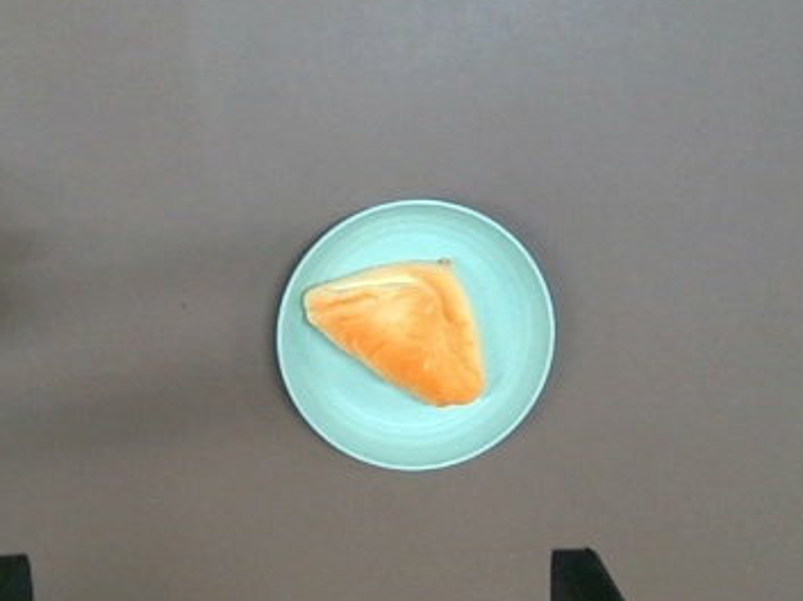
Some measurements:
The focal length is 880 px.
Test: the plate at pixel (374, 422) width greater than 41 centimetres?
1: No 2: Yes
1
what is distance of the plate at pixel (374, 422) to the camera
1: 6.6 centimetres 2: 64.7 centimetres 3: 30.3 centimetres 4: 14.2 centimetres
2
